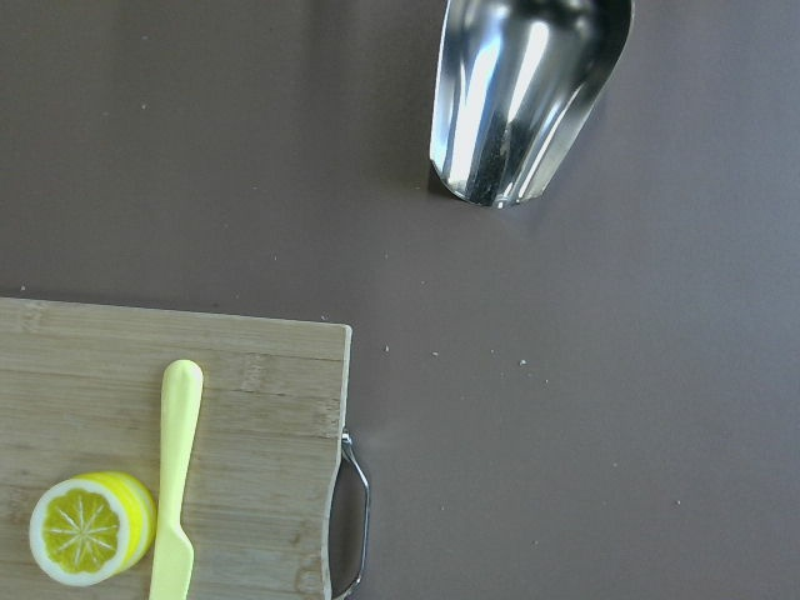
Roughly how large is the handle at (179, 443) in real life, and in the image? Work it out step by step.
Real span: about 9.2 cm
Endpoints: (178, 522), (182, 361)
Span in the image = sqrt((182 - 178)^2 + (522 - 361)^2) = 161 px
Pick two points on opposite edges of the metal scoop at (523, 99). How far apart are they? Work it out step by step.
Real span: about 8.7 cm
Endpoints: (435, 91), (592, 106)
Span in the image = sqrt((592 - 435)^2 + (106 - 91)^2) = 158 px
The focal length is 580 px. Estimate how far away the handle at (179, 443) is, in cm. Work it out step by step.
Depth = focal length * real span / span in the image = 580 * 9.2 / 161 = 33.1 cm
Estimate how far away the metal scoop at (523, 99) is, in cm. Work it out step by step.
Depth = focal length * real span / span in the image = 580 * 8.7 / 158 = 31.9 cm
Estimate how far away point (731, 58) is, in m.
0.34
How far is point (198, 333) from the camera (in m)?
0.34
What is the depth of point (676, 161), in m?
0.34
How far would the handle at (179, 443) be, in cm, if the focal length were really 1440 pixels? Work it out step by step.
Depth = focal length * real span / span in the image = 1440 * 9.2 / 161 = 82.3 cm
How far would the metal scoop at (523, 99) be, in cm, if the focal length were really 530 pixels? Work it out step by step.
Depth = focal length * real span / span in the image = 530 * 8.7 / 158 = 29.2 cm
